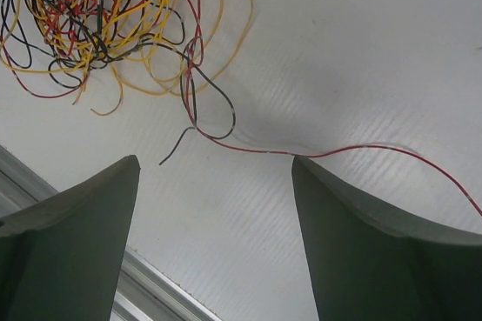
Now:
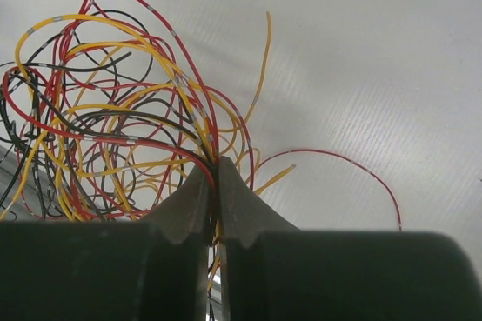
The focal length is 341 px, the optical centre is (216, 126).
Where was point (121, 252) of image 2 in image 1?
on the gripper
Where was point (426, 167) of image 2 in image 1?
out of view
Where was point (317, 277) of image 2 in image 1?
on the gripper
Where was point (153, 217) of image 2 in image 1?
on the gripper
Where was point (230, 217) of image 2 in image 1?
on the gripper
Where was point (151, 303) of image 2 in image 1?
on the gripper
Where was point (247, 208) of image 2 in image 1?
on the gripper
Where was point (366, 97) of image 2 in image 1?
out of view
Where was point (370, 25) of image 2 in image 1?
out of view
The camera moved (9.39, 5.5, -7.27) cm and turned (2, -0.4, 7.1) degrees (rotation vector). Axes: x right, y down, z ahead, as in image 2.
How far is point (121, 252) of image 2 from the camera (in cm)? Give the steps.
In image 1: it moves with the camera, so can't triangulate
Depth ≈ 3.2 cm
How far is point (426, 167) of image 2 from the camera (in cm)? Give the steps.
In image 1: out of view, so can't triangulate
Depth ≈ 26.4 cm
